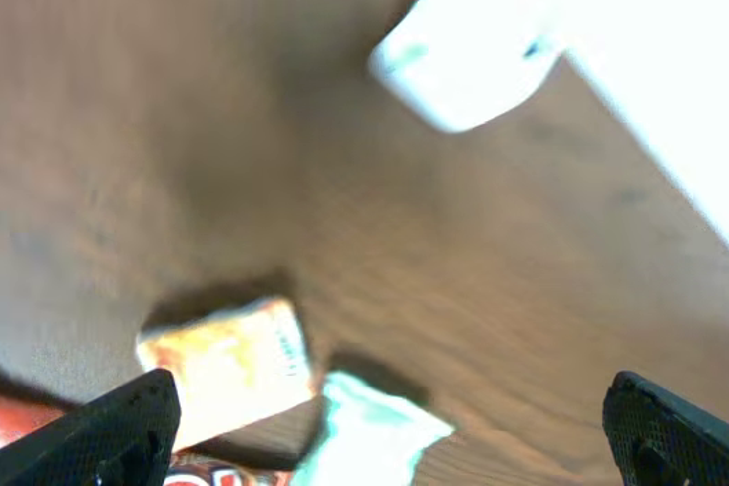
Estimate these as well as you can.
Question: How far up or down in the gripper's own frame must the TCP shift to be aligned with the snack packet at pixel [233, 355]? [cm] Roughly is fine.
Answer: 7 cm down

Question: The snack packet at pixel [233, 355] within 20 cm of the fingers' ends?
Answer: yes

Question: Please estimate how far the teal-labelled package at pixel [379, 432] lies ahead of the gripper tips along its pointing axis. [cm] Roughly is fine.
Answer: ~11 cm

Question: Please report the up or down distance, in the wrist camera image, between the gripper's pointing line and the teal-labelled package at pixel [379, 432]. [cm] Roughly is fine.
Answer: 14 cm down

